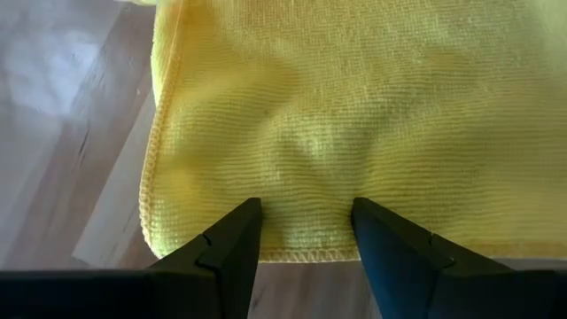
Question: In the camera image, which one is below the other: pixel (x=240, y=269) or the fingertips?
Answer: pixel (x=240, y=269)

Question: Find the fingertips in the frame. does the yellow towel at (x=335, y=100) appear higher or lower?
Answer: higher

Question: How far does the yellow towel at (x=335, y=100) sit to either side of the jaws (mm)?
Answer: 9 millimeters right

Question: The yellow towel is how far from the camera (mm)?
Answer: roughly 113 millimeters

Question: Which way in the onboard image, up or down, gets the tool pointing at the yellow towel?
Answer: up

